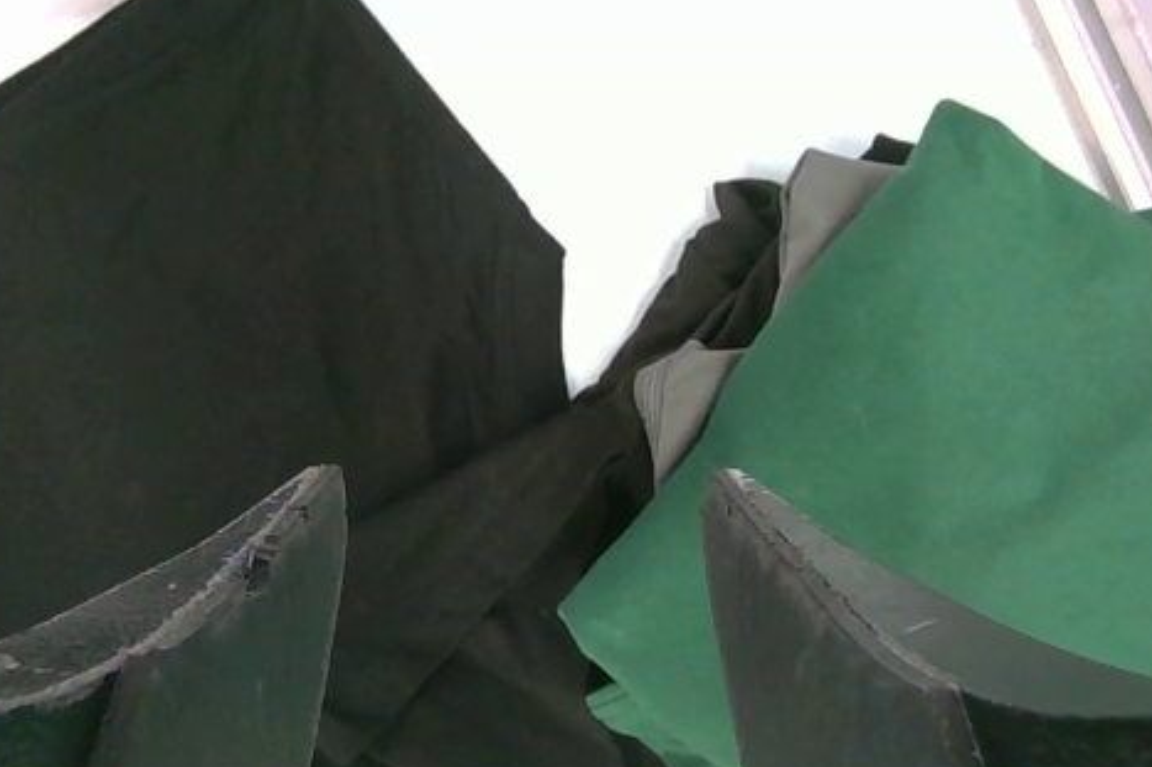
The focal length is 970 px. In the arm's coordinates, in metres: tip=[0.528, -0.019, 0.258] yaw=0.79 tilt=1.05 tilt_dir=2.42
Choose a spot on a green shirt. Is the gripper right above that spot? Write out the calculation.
Green shirt: at (963, 371)
Spot straight below the gripper: (594, 506)
Error right in the picture: about 0.110 m
Error up in the picture: about 0.036 m
Picture right, in the arm's axes = (cos(yaw), sin(yaw)) = (cos(0.79), sin(0.79)) = (0.704, 0.710)
Picture up, in the arm's axes = (-sin(yaw), cos(yaw)) = (-0.710, 0.704)
Move = error right * picture right + error up * picture up = 0.110 * (0.704, 0.710) + 0.036 * (-0.710, 0.704) = (0.052, 0.103) m
Target = tip + move = (0.528, -0.019) + (0.052, 0.103) = (0.580, 0.084) m
Distance to move = sqrt(0.052^2 + 0.103^2) = 0.115 m
Lined up (within 0.02 m)? 0.115 >= 0.02, so no
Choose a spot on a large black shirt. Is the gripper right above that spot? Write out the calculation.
Large black shirt: at (124, 319)
Spot straight below the gripper: (594, 506)
Error right in the picture: about -0.194 m
Error up in the picture: about 0.079 m
Picture right, in the arm's axes = (cos(yaw), sin(yaw)) = (cos(0.79), sin(0.79)) = (0.704, 0.710)
Picture up, in the arm's axes = (-sin(yaw), cos(yaw)) = (-0.710, 0.704)
Move = error right * picture right + error up * picture up = -0.194 * (0.704, 0.710) + 0.079 * (-0.710, 0.704) = (-0.193, -0.082) m
Target = tip + move = (0.528, -0.019) + (-0.193, -0.082) = (0.335, -0.101) m
Distance to move = sqrt((-0.193)^2 + (-0.082)^2) = 0.210 m
Lined up (within 0.02 m)? 0.210 >= 0.02, so no
